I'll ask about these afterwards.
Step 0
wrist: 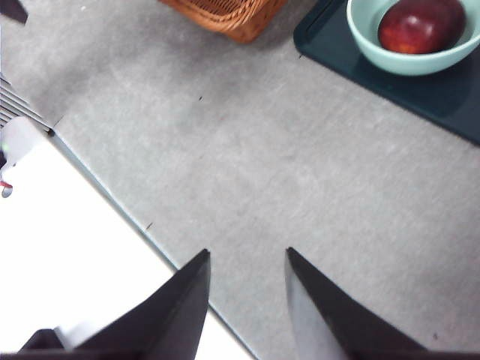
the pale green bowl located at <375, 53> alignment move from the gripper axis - right 10.7 cm, then up 6.7 cm
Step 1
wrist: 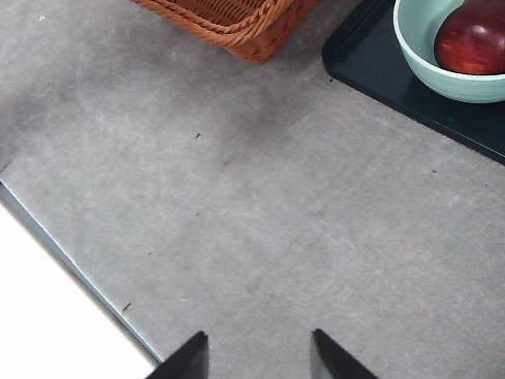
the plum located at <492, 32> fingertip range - 27.0 cm
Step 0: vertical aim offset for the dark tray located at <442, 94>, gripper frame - up 3.2 cm
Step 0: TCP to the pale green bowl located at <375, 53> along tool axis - 19.7 cm
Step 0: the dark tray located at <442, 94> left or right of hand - right
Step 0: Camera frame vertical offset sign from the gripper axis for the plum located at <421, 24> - up
